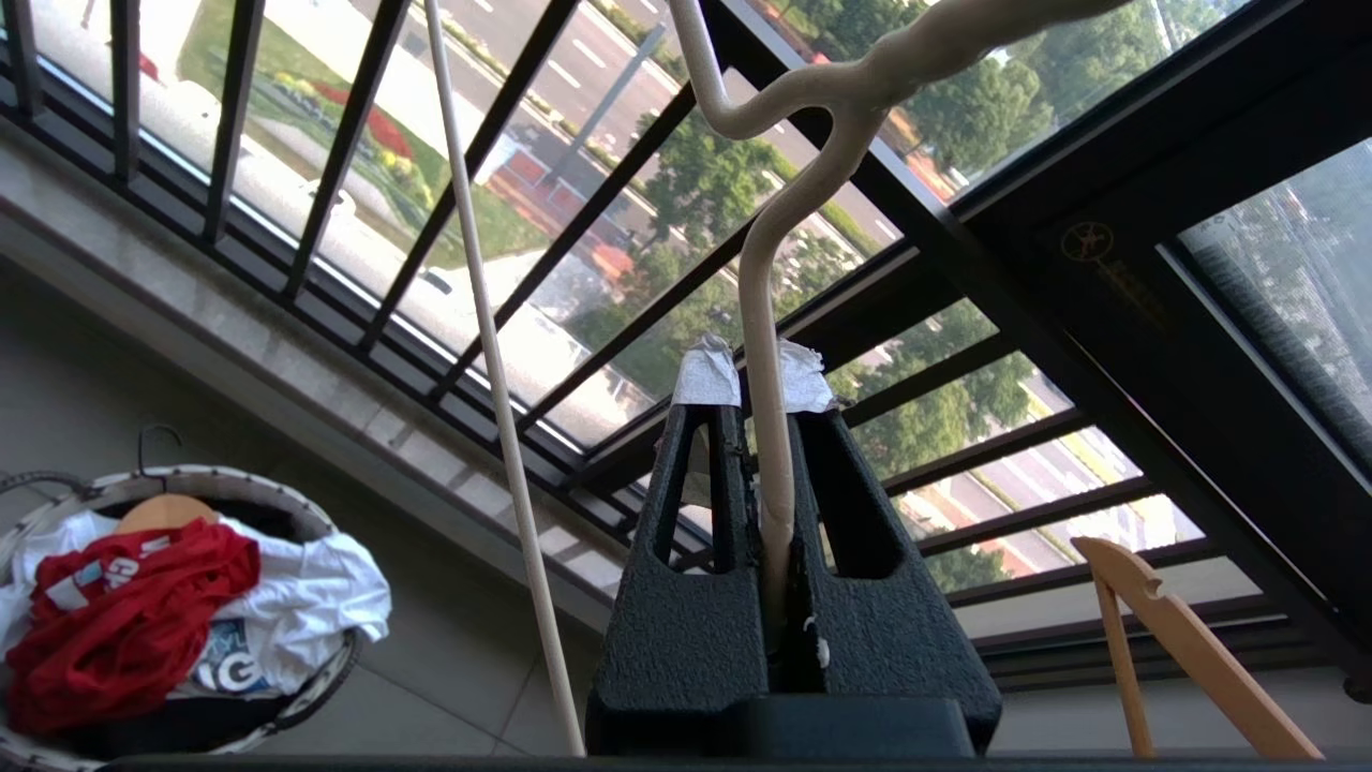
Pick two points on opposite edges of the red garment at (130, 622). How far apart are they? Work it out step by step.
True size ≈ 17.3 cm
Opposite edges: (113, 535), (148, 710)
Size in the image = sqrt((148 - 113)^2 + (710 - 535)^2) = 178 px
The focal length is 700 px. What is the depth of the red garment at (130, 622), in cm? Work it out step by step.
Distance = focal length * true size / size in the image = 700 * 17.3 / 178 = 68.0 cm
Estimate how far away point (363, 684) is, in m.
0.995
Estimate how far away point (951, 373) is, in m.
0.657
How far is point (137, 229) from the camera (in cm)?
88.1
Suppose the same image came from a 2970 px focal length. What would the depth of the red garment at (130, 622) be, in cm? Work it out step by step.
Distance = focal length * true size / size in the image = 2970 * 17.3 / 178 = 288.7 cm
